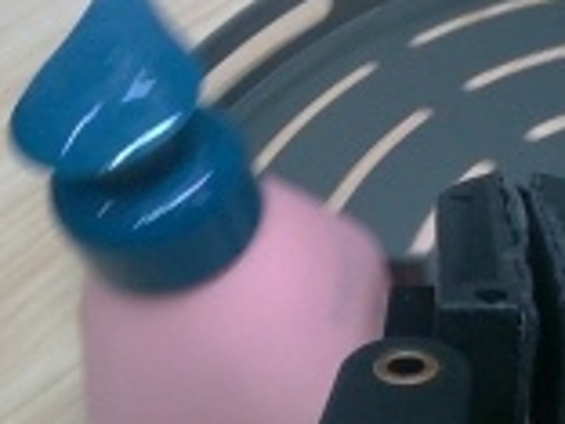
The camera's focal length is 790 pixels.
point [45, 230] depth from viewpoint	33.8 centimetres
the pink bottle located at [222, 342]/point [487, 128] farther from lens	point [487, 128]
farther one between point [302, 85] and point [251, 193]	point [302, 85]
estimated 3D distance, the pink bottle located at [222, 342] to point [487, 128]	18.6 centimetres
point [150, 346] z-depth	16.9 centimetres
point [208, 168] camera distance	15.4 centimetres
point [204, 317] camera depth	16.4 centimetres
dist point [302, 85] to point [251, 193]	20.1 centimetres
